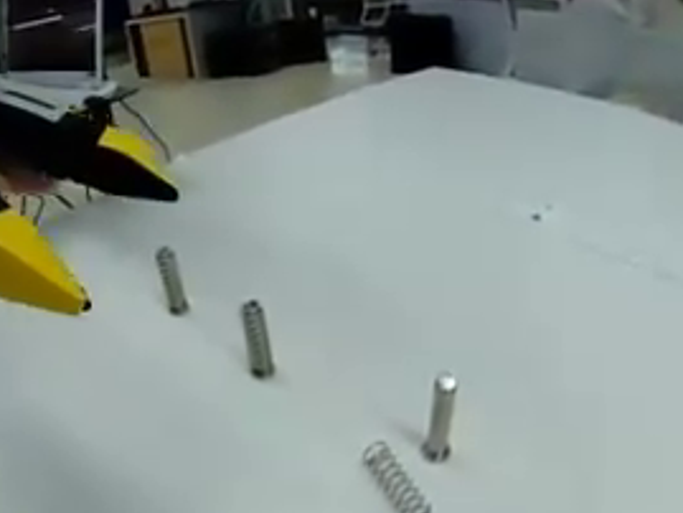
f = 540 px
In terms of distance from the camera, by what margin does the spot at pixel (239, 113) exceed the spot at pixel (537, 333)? 3.535m
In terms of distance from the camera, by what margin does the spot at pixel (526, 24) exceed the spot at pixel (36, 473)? 0.915m
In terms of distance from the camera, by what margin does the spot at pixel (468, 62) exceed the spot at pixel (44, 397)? 4.114m
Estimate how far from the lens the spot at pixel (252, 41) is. 4.849m
